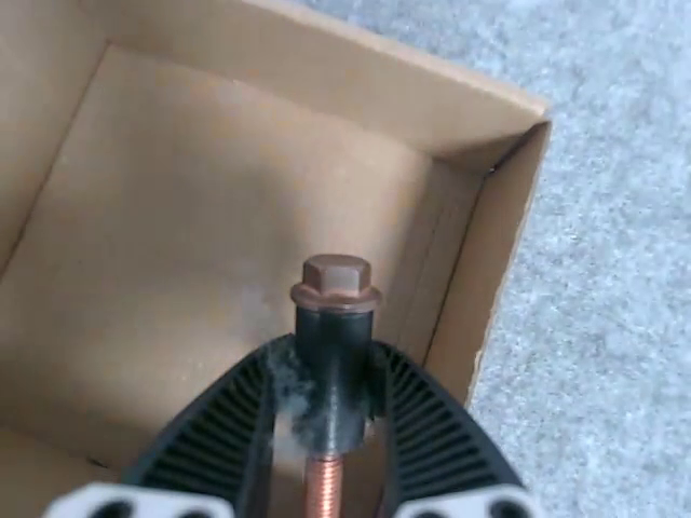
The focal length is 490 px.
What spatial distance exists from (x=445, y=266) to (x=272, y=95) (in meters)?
0.09

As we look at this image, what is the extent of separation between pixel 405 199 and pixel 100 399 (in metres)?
0.13

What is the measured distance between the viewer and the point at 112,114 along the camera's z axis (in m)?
0.19

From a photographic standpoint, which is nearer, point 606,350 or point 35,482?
point 35,482

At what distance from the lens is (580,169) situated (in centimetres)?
19.6

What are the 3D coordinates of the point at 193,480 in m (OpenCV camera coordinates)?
(-0.027, 0.036, 0.079)

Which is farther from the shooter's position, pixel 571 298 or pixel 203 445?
pixel 571 298

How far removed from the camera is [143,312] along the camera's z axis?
0.18 m

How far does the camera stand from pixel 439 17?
0.20 m

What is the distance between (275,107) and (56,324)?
11.2 centimetres

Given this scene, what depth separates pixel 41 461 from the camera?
0.16 meters

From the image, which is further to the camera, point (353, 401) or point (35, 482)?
point (35, 482)

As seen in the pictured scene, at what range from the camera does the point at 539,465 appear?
0.18 metres

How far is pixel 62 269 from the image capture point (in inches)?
6.96

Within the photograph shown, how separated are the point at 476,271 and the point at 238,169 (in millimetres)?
96

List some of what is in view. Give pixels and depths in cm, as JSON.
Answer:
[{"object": "brown cardboard box", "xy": [475, 108], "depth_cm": 14.9}, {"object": "copper hexagonal-head bolt", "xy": [336, 283], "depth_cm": 10.9}, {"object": "black sleeve", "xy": [329, 400], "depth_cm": 10.8}]

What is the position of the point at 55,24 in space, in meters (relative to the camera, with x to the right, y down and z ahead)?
(-0.097, -0.076, 0.156)

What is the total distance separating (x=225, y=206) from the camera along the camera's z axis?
0.18m
